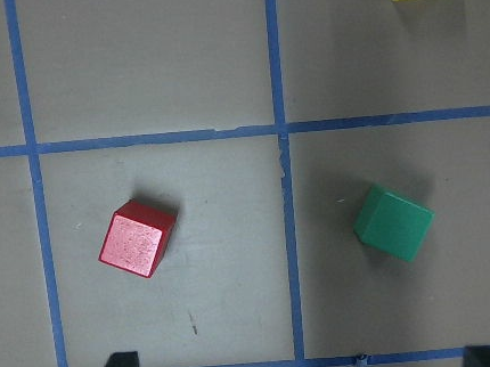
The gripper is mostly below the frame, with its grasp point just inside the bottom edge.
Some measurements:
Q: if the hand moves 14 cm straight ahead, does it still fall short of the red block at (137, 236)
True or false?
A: True.
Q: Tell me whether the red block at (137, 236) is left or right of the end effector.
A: Left.
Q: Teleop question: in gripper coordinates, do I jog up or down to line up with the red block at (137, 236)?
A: Down.
